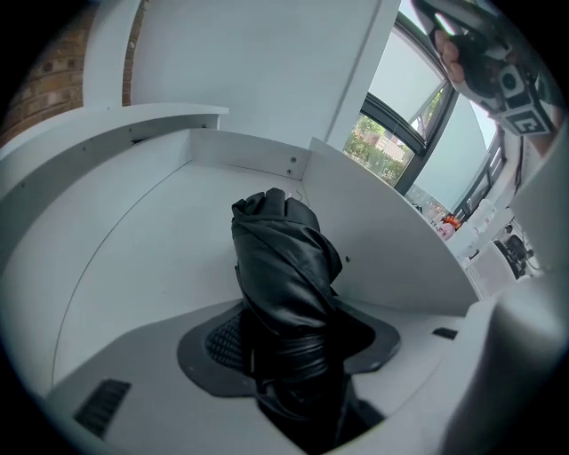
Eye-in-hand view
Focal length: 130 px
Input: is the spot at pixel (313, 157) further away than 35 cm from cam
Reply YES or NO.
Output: NO
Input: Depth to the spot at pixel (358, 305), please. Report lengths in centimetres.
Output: around 7.8 cm
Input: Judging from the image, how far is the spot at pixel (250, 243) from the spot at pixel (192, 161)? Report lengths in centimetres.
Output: around 28.9 cm
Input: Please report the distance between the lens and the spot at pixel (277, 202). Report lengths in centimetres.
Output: around 10.5 cm
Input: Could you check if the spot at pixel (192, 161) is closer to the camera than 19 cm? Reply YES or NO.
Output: NO
